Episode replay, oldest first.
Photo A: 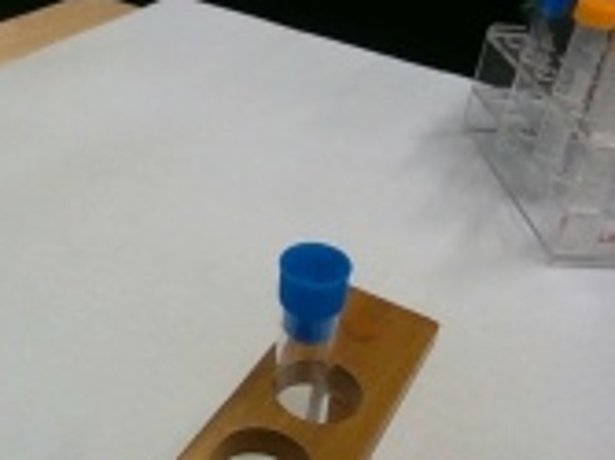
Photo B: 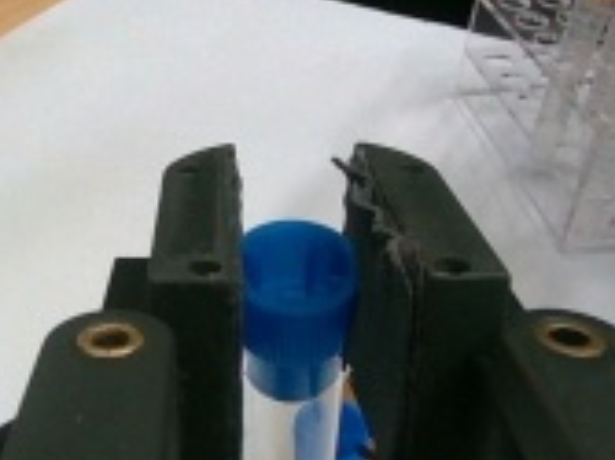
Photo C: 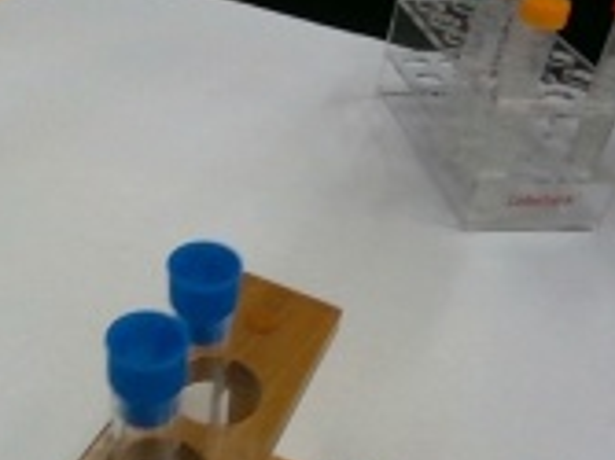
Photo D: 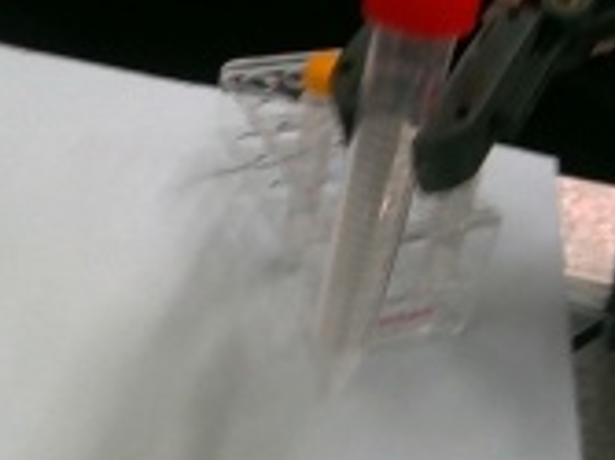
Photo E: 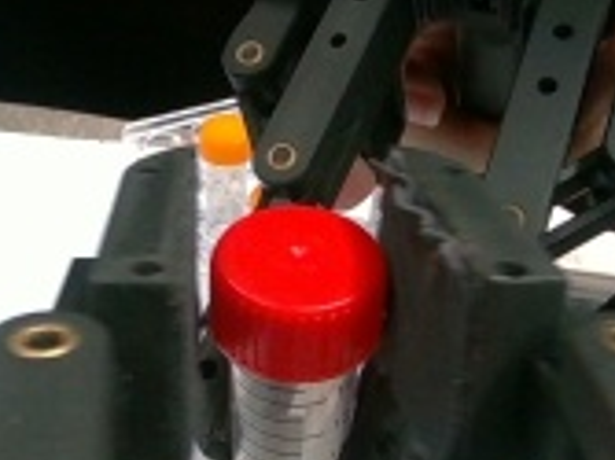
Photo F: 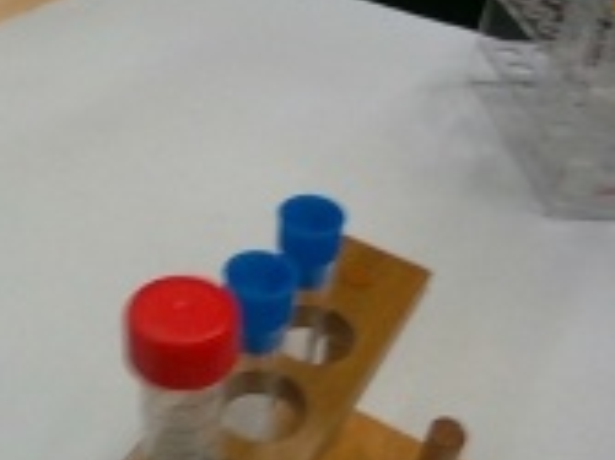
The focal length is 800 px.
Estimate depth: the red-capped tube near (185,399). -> 14 centimeters
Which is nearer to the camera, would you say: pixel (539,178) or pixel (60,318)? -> pixel (60,318)
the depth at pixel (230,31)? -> 58 centimeters
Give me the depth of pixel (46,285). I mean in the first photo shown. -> 35 centimeters
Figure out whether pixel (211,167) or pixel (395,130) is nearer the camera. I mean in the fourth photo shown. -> pixel (395,130)
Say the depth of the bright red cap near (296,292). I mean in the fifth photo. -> 9 centimeters
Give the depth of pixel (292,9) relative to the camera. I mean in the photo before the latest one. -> 15 centimeters
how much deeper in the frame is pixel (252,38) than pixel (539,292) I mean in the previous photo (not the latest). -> 8 centimeters
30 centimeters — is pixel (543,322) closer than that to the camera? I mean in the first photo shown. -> no
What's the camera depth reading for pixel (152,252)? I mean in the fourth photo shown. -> 42 centimeters
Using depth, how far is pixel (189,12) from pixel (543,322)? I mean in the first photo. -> 43 centimeters
